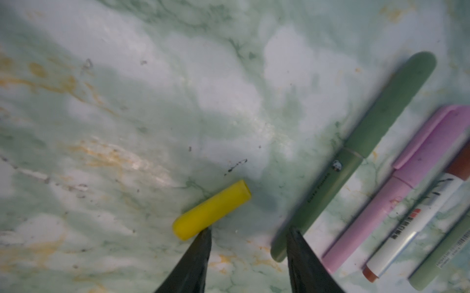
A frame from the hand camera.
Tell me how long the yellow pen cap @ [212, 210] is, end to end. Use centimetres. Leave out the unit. 4.6
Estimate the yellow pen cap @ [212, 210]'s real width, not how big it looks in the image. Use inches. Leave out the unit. 0.5
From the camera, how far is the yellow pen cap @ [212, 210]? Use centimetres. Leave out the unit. 8.7
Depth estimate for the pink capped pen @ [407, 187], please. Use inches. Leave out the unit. 4.2
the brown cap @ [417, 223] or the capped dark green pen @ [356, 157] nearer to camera capped dark green pen
